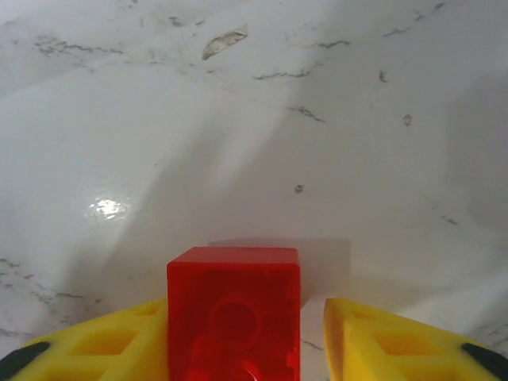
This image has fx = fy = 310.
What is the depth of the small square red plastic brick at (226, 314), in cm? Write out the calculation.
True size ≈ 3.1 cm
Edge pixels: (169, 314), (299, 314)
Size in pixels = 299 - 169 = 130 px
Depth = focal length · true size / size in pixels = 310 · 3.1 / 130 = 7.4 cm
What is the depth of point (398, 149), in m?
0.09
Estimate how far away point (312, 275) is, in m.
0.09
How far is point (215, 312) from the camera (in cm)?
7.4
